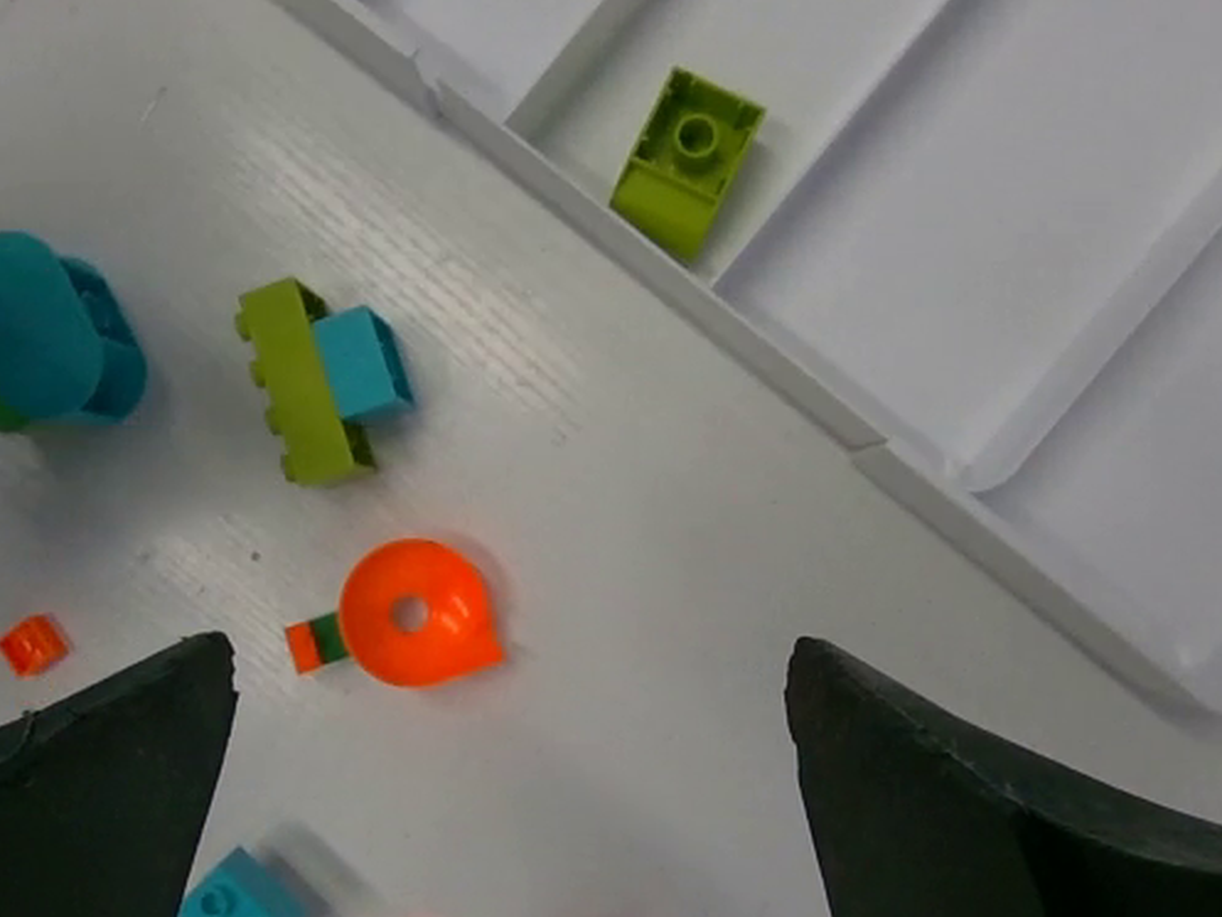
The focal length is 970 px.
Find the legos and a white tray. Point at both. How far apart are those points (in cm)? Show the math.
Legos: pixel (419, 613), depth: about 32.0 cm
White tray: pixel (1112, 323), depth: about 30.5 cm
Gap across the image: about 24.1 cm
Depth gap = 32.0 - 30.5 = 1.5 cm
Total distance = sqrt(gap across the image^2 + depth gap^2) = sqrt(24.1^2 + 1.5^2) = 24.1 cm
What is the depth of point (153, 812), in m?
0.12
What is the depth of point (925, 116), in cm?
31.2
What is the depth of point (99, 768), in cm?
10.6
